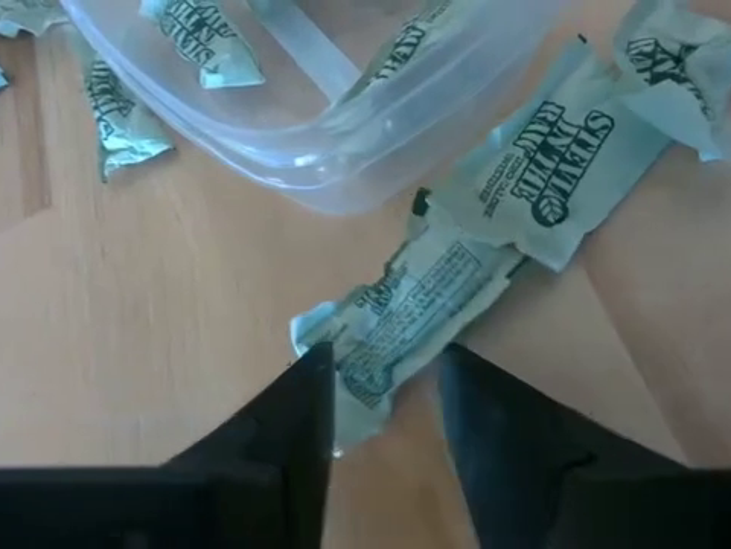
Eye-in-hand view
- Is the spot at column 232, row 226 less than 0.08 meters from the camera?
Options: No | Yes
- No
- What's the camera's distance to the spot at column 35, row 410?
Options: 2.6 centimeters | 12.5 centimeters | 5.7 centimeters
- 12.5 centimeters
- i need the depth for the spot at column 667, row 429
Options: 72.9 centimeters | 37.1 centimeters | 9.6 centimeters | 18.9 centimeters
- 9.6 centimeters
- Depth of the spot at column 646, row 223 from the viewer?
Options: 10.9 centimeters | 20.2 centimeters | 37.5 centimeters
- 10.9 centimeters
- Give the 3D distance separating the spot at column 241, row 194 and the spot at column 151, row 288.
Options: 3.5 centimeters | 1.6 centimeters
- 3.5 centimeters
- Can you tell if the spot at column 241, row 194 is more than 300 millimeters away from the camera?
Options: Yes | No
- No
